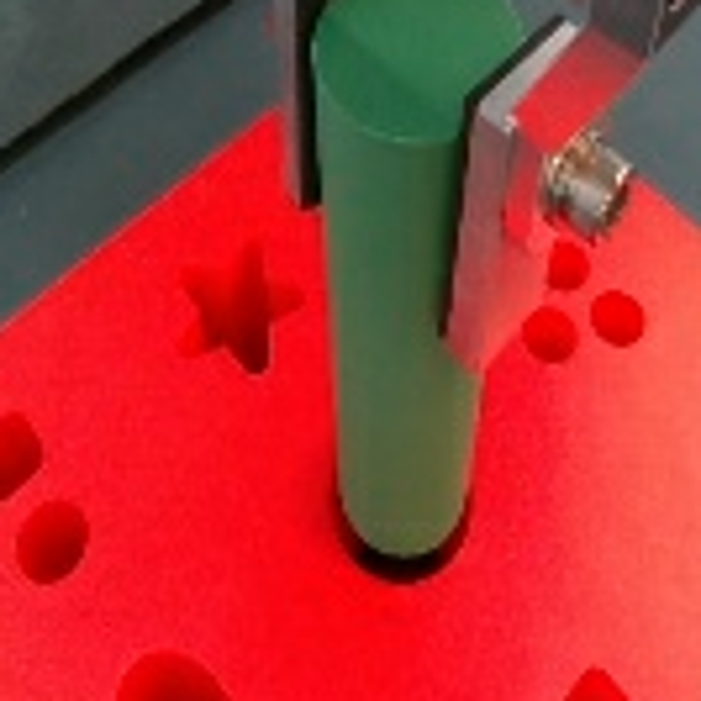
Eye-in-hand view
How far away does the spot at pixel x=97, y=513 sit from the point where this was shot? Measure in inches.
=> 8.1 in
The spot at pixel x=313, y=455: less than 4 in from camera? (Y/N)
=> N
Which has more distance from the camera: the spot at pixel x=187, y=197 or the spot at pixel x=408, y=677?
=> the spot at pixel x=187, y=197
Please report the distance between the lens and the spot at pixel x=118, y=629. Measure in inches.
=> 7.6 in
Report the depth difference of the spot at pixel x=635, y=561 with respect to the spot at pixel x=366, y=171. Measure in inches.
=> 2.8 in
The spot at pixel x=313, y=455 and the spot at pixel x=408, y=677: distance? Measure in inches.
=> 2.0 in
